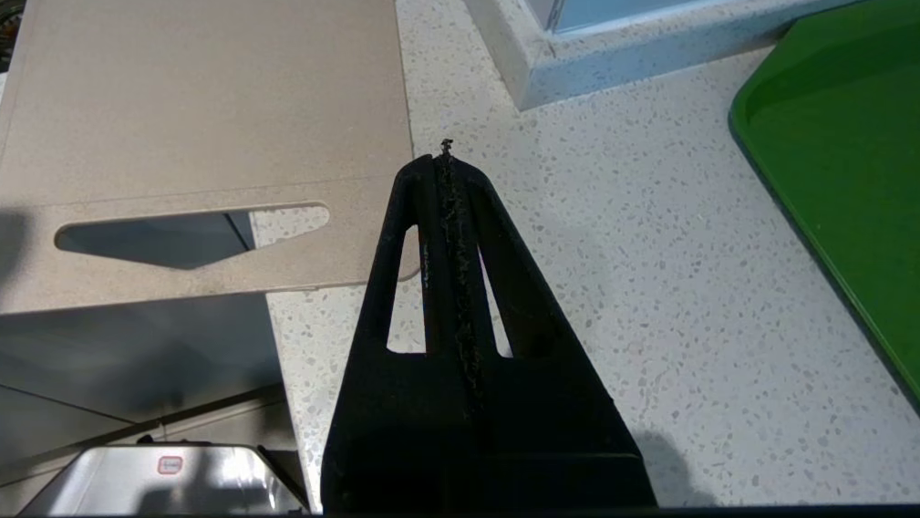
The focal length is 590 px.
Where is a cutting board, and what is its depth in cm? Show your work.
Location: (208, 48)
Endpoints: (4, 91), (405, 91)
Apparent span = 405 - 4 = 401 px
Physical span ≈ 25.0 cm
Depth = focal length × physical span / apparent span = 590 × 25.0 / 401 = 36.8 cm
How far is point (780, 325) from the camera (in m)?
0.28
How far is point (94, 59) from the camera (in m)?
0.37
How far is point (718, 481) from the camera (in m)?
0.25
